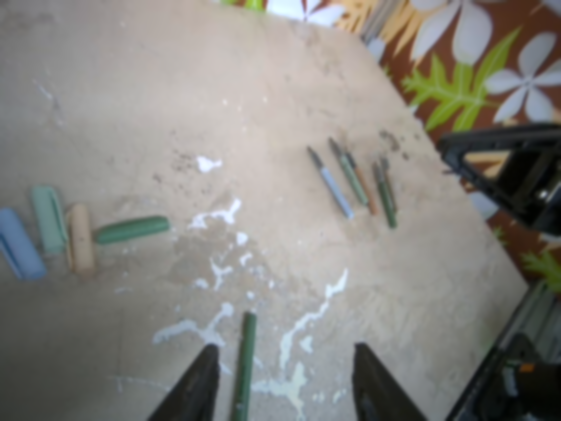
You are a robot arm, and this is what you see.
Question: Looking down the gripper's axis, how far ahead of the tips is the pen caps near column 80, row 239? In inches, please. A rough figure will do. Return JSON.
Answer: {"answer_in": 5}

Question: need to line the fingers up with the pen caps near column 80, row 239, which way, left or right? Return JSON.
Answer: {"answer": "left"}

